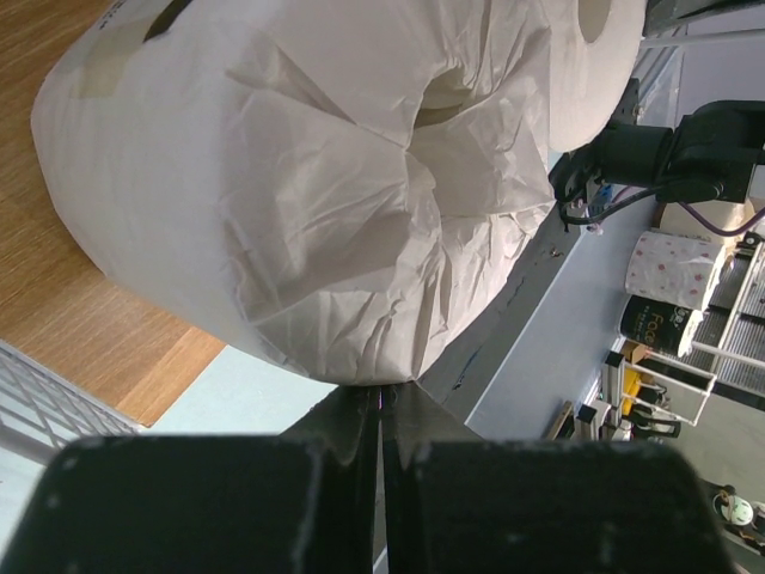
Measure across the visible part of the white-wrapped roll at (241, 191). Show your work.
True size ≈ 14.0 cm
Endpoints: (50, 191), (550, 191)
Size in the image = 550 − 50 = 500 px
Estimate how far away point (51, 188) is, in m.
0.135
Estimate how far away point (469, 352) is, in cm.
40.1
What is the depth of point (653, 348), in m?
0.778
